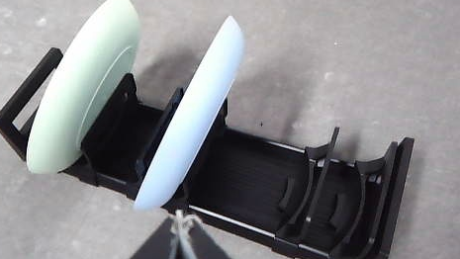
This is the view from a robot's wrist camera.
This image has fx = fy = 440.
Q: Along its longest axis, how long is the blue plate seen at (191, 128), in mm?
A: 158
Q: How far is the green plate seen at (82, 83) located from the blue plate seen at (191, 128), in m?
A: 0.114
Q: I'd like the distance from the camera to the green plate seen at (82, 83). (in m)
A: 0.373
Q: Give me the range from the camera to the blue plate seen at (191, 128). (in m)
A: 0.315
